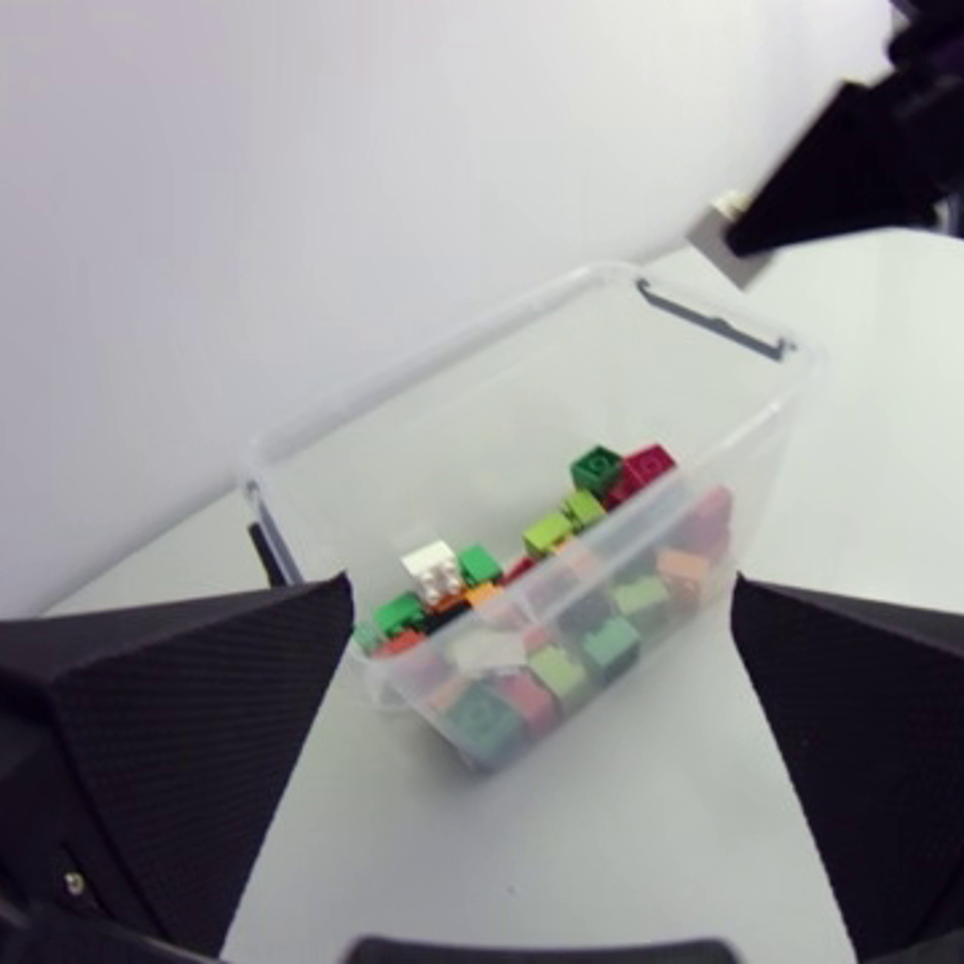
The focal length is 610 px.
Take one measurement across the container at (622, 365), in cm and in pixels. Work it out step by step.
Actual span ≈ 22.6 cm
Opposite edges: (461, 334), (668, 636)
Span in pixels = √((668 − 461)² + (636 − 334)²) = 366 px
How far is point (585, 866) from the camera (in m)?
0.27
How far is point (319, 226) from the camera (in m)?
0.52
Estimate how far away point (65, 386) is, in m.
0.41
